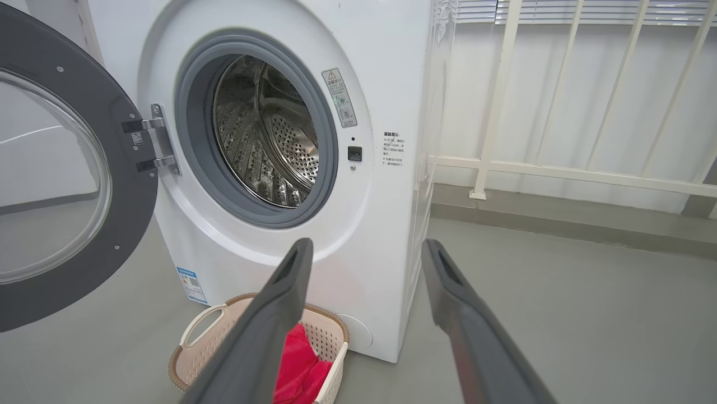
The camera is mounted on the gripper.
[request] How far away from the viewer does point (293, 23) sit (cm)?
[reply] Approx. 39 centimeters
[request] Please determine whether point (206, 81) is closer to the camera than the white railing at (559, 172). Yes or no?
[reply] Yes
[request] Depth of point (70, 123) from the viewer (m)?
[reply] Approx. 0.41 meters
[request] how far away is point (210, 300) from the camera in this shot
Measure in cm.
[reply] Approx. 76 centimeters
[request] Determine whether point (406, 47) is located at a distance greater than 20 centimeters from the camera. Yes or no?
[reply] Yes
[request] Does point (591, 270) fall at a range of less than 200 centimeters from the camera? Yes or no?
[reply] Yes
